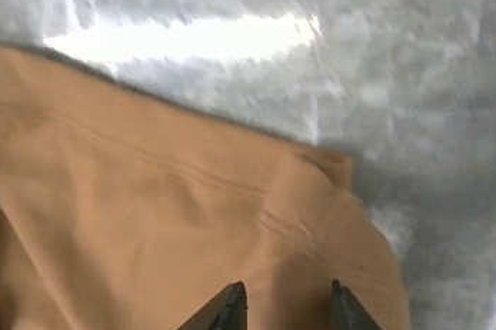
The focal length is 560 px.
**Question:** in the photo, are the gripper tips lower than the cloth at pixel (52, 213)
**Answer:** Yes.

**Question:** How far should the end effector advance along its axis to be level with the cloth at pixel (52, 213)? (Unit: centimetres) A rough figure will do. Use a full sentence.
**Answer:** Projected onto the approach axis, the distance from the fingertips to the cloth at pixel (52, 213) comes to 6 centimetres.

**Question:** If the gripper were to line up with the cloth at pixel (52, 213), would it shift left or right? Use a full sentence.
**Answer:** With the gripper as reference, the cloth at pixel (52, 213) sits to the left.

